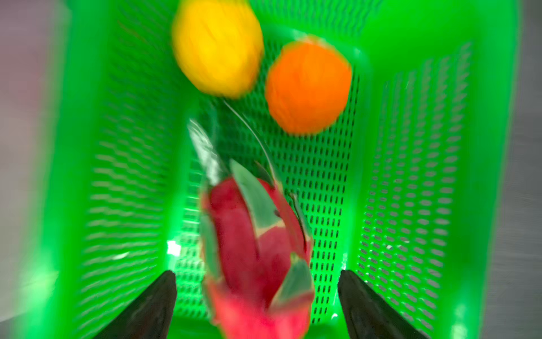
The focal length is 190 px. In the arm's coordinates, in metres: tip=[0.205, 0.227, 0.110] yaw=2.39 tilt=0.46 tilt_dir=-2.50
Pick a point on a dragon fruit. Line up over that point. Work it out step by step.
Dragon fruit: pixel (251, 234)
Spot straight below the gripper: (261, 258)
Offset right in the image ≈ -0.006 m
Offset up in the image ≈ 0.012 m
Image right, in the arm's axes = (cos(yaw), sin(yaw)) = (cos(2.39), sin(2.39)) = (-0.731, 0.683)
Image up, in the arm's axes = (-sin(yaw), cos(yaw)) = (-0.683, -0.731)
Move = offset right * image right + offset up * image up = -0.006 * (-0.731, 0.683) + 0.012 * (-0.683, -0.731) = (-0.004, -0.013) m
Target = tip + move = (0.205, 0.227) + (-0.004, -0.013) = (0.201, 0.214) m
Length of the move = sqrt((-0.004)^2 + (-0.013)^2) = 0.014 m
Lined up to begin with (within 0.02 m)? 0.014 < 0.02, so yes
